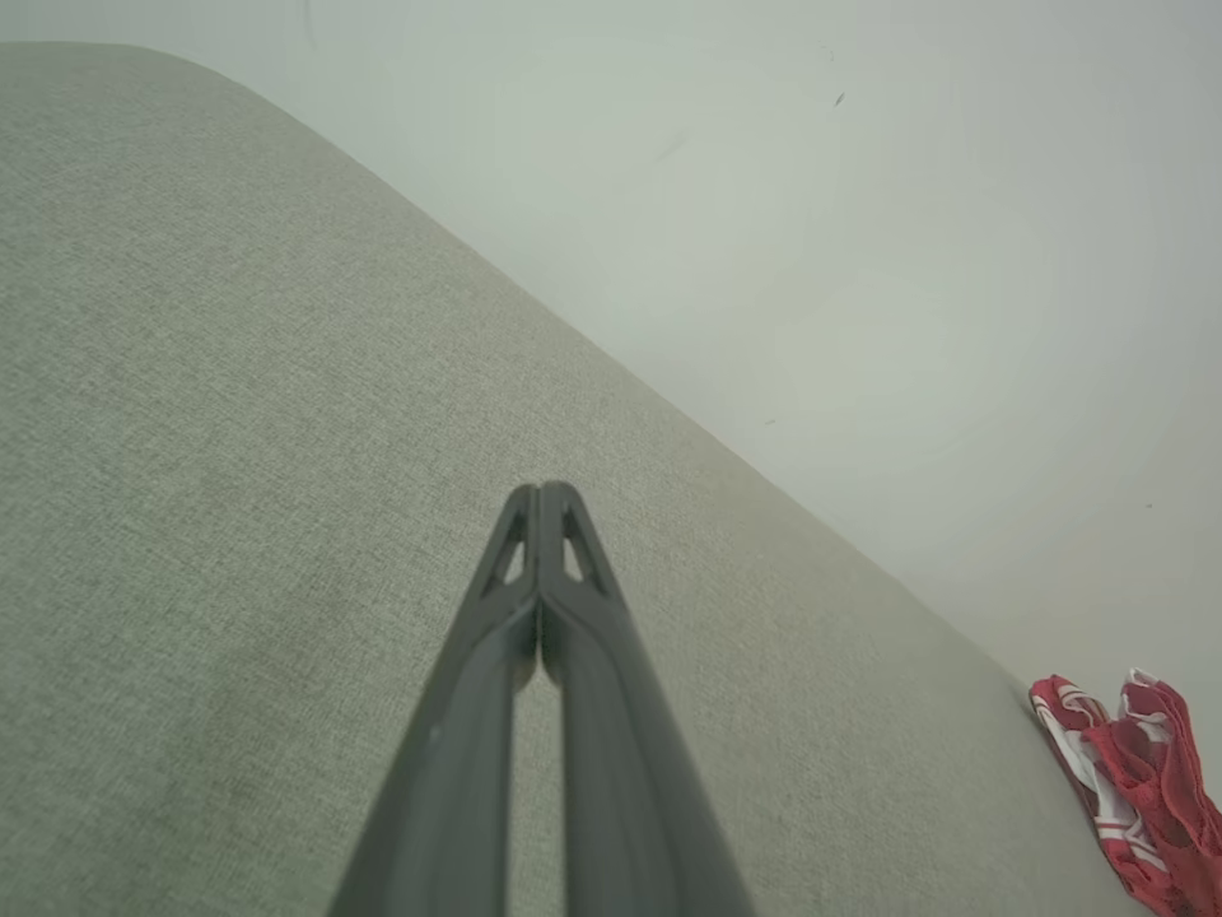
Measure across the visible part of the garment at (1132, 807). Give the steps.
Real size ≈ 8.5 cm
Endpoints: (1095, 826), (1201, 773)
Apparent size = √((1201 - 1095)² + (826 - 773)²) = 119 px
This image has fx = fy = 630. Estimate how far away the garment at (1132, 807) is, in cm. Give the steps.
Distance = focal length · real size / apparent size = 630 · 8.5 / 119 = 45.0 cm
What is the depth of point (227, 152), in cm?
33.2
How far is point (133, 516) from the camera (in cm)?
17.5
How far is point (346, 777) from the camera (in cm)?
17.0
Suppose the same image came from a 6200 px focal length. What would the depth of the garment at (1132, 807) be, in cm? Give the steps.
Distance = focal length · real size / apparent size = 6200 · 8.5 / 119 = 442.9 cm
